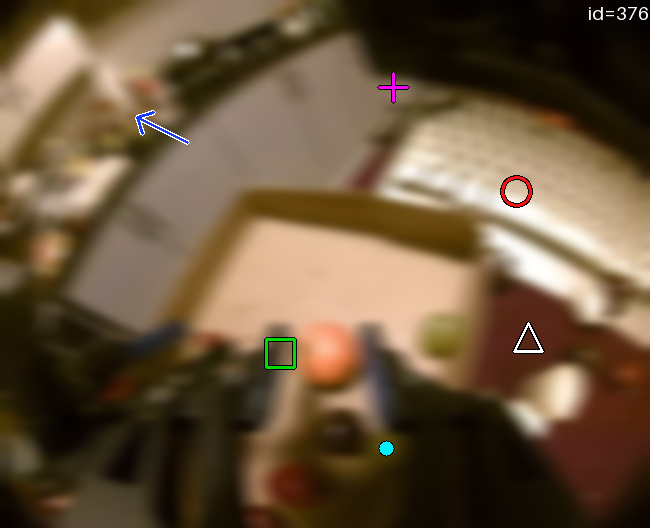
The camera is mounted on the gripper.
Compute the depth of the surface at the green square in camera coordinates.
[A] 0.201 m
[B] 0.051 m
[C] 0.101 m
C
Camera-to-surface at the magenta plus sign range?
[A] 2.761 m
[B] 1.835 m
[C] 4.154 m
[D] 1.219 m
D
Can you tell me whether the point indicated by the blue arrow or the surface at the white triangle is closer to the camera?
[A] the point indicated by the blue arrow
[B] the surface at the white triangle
B
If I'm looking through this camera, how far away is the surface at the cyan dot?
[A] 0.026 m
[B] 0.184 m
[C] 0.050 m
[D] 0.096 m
D
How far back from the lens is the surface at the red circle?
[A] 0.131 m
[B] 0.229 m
A
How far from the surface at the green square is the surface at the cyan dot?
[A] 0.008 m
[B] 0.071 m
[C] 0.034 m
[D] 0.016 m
B
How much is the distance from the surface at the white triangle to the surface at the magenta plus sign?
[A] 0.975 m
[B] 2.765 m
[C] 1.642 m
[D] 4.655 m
C
